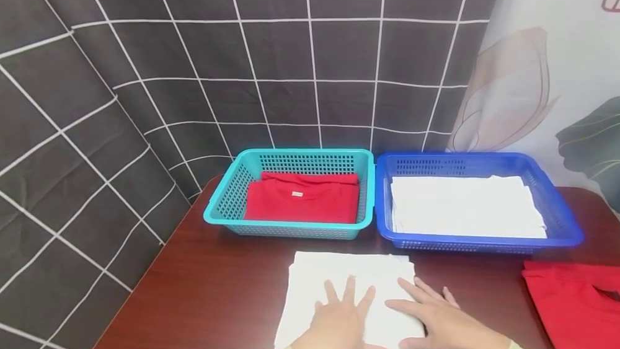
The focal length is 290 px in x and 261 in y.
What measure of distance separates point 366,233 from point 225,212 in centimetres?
31.8

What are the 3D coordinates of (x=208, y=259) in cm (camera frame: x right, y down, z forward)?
(-20.8, 19.6, 62.9)

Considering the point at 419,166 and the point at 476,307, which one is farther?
the point at 419,166

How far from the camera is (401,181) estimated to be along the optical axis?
0.689m

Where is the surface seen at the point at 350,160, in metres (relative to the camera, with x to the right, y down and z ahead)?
(0.102, -0.038, 0.734)

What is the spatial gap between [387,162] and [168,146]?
53.9cm

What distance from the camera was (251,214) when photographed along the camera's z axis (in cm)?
68.4

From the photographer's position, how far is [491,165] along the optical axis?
644 mm

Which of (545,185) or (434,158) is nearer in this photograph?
(545,185)

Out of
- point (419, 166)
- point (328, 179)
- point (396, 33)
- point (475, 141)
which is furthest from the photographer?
point (328, 179)

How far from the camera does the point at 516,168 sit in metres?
0.618

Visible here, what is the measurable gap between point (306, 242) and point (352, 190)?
18.1cm

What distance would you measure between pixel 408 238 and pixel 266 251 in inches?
11.60

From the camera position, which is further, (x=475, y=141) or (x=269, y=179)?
(x=269, y=179)

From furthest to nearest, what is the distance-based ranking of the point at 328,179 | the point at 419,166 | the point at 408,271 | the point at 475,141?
1. the point at 328,179
2. the point at 419,166
3. the point at 475,141
4. the point at 408,271

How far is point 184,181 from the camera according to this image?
0.826m

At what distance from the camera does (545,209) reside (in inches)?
21.19

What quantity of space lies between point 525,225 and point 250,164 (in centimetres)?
62.6

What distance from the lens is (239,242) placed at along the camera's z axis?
65.7 centimetres

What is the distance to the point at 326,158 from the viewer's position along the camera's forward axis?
74.5 cm

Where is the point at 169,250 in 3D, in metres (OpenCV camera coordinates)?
(-0.307, 0.184, 0.672)

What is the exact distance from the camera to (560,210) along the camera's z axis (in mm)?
508

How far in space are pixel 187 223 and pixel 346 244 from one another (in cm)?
38.3
